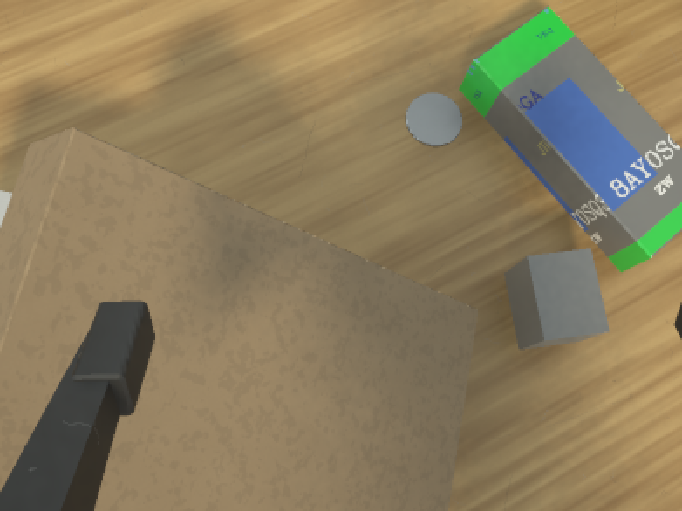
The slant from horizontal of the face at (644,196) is 0 deg.
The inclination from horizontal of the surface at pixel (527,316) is 90 deg.
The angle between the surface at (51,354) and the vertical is 50 deg.
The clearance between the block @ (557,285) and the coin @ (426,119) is 6 centimeters.
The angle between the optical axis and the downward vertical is 14 deg.
